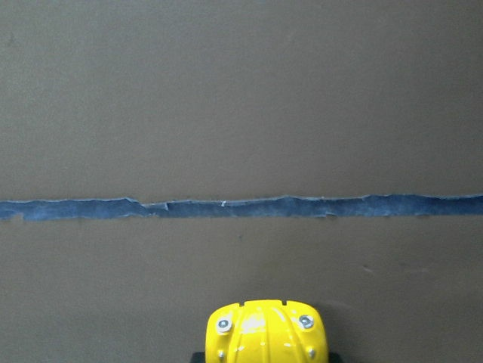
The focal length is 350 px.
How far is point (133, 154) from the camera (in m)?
0.16
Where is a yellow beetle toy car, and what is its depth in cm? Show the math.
Location: (257, 330)
Endpoints: (206, 331), (324, 331)
Size in the image = 324 - 206 = 118 px
True size ≈ 4.4 cm
Distance from the camera = focal length * true size / size in the image = 350 * 4.4 / 118 = 13.1 cm
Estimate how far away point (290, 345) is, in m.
0.12
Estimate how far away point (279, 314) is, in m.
0.13
